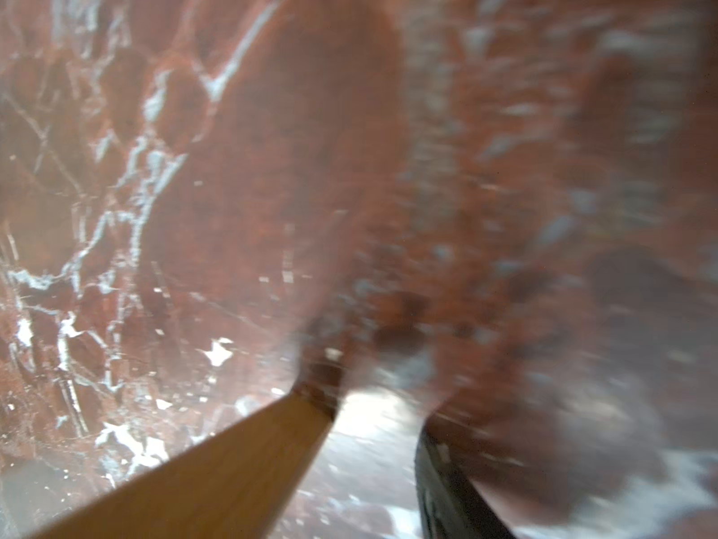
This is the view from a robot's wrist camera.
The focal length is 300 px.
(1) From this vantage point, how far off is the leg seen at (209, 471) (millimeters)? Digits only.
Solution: 63
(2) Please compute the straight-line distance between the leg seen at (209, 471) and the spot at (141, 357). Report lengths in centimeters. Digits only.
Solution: 10.2
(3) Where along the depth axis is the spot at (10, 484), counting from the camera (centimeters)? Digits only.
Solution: 22.5
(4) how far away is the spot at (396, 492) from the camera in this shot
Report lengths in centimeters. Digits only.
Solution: 10.5
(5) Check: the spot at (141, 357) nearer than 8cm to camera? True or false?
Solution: False.
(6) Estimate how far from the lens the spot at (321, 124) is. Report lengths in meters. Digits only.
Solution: 0.087
